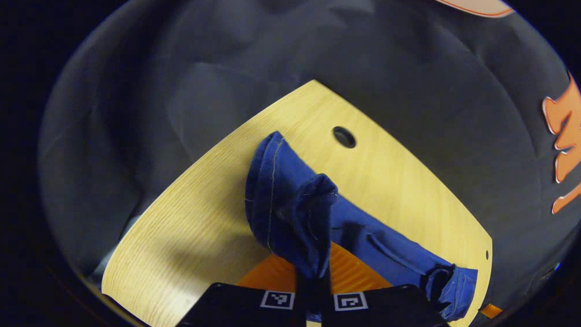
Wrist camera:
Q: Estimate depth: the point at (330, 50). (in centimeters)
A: 33.8 cm
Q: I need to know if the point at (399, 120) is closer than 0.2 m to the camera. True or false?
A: False
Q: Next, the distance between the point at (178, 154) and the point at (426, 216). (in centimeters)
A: 80.0 cm
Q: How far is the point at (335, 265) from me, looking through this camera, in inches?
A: 3.7 in
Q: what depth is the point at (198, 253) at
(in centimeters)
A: 14.9 cm
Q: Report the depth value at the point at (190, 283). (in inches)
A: 4.9 in
